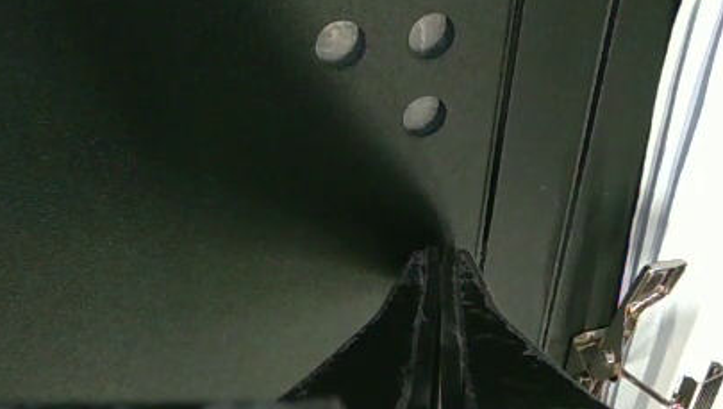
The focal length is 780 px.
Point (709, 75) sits six inches from the camera.
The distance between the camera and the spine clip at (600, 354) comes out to seven inches.
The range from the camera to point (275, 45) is five inches.
